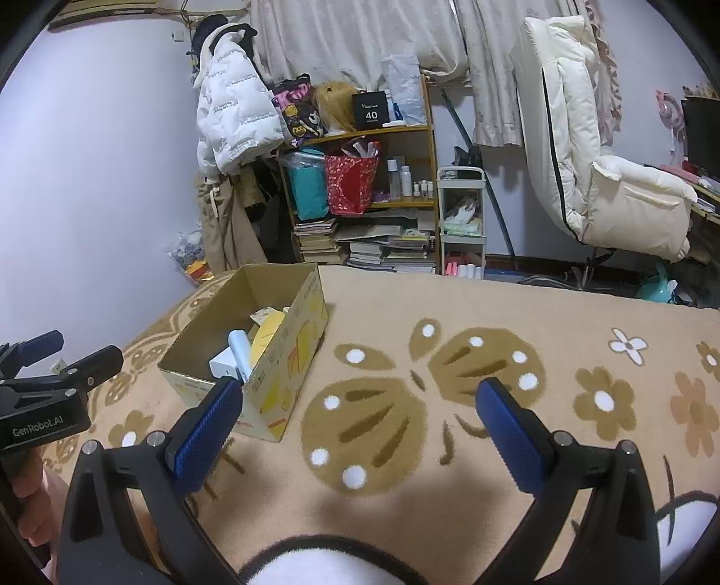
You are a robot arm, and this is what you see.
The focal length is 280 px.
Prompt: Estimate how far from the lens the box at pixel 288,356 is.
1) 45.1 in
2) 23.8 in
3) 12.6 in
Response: 3)

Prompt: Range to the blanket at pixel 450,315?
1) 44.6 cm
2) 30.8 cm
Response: 1)

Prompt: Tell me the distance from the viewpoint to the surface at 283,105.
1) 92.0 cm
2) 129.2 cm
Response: 1)

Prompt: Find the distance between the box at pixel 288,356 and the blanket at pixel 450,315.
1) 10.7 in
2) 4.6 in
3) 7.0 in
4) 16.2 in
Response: 1)

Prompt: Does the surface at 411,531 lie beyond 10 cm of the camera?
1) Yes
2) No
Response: 1)

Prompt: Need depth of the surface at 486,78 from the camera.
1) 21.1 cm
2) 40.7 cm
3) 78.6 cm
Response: 3)

